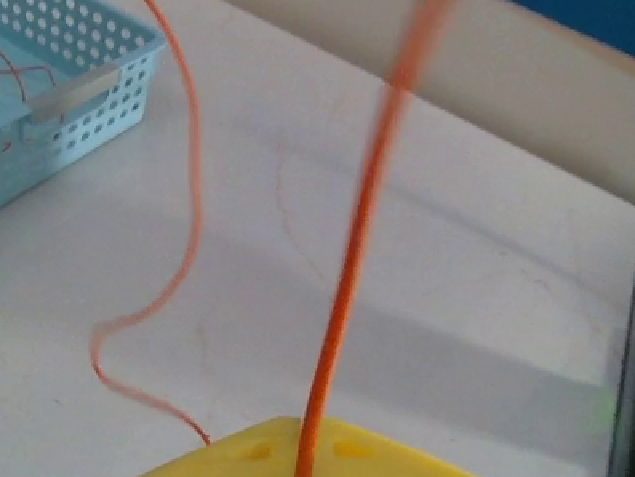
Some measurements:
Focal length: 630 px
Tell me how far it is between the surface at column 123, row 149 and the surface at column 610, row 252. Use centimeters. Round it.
Best guess: 44 centimeters.
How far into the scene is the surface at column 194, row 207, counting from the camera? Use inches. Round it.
The camera is 19 inches from the surface at column 194, row 207.
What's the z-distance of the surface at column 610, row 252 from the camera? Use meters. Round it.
Looks like 0.58 meters.
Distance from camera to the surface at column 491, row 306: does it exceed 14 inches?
Yes.
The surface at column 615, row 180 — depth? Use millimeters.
Roughly 676 millimeters from the viewpoint.
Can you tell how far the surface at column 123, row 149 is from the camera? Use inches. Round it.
Close to 20 inches.
